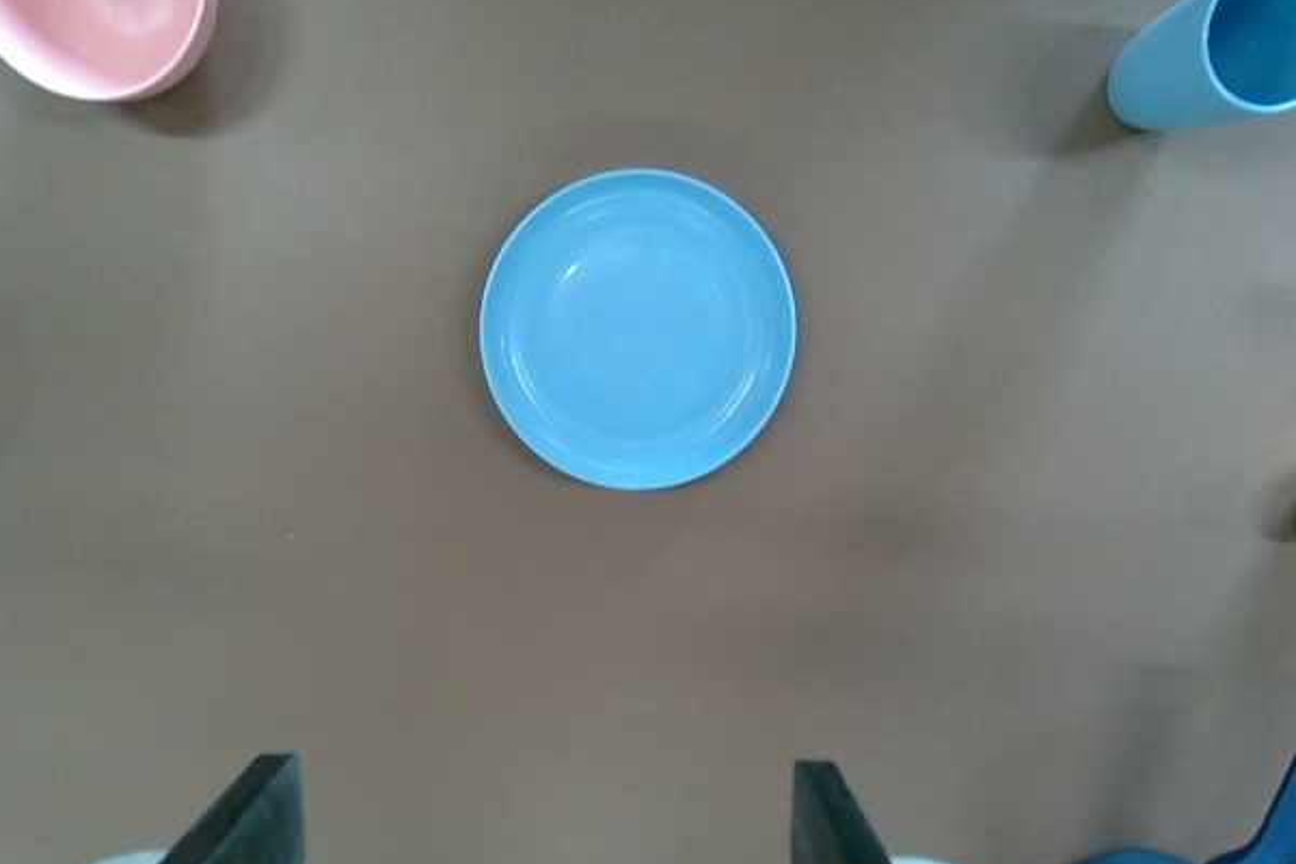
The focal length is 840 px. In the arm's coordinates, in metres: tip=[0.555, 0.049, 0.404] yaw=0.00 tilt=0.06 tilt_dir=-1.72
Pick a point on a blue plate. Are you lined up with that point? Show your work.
Blue plate: at (638, 329)
Spot straight below the gripper: (592, 463)
Gap right in the image ≈ 0.031 m
Gap up in the image ≈ 0.087 m
Image right, in the arm's axes = (cos(yaw), sin(yaw)) = (cos(0.00), sin(0.00)) = (1.000, 0.000)
Image up, in the arm's axes = (-sin(yaw), cos(yaw)) = (0.000, 1.000)
Move = gap right * image right + gap up * image up = 0.031 * (1.000, 0.000) + 0.087 * (0.000, 1.000) = (0.031, 0.087) m
New position = tip + move = (0.555, 0.049) + (0.031, 0.087) = (0.586, 0.136) m
Distance to move = sqrt(0.031^2 + 0.087^2) = 0.092 m
Lined up (within 0.02 m)? 0.092 >= 0.02, so no
